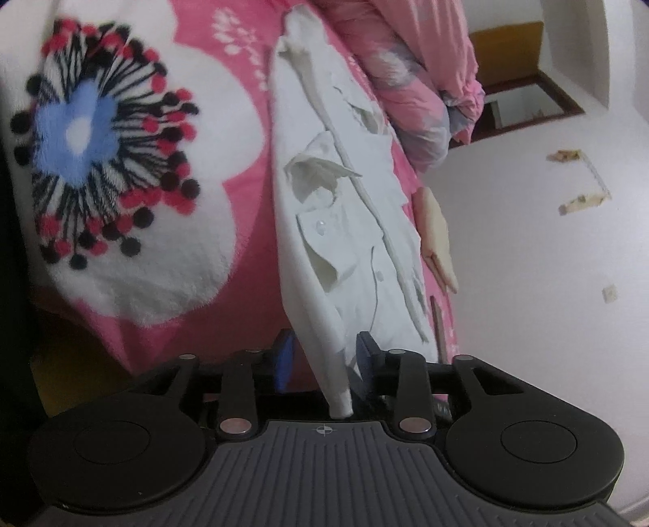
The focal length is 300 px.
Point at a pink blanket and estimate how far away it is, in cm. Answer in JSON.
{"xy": [252, 251], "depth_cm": 17.6}
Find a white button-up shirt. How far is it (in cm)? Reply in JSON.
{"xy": [344, 243], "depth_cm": 25.1}
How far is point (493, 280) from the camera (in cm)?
155.0
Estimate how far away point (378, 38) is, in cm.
60.9
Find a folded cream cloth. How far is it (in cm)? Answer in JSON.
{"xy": [438, 239], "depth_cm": 76.9}
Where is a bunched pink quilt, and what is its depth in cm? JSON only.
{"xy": [409, 81], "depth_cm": 73.5}
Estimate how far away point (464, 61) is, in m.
0.662
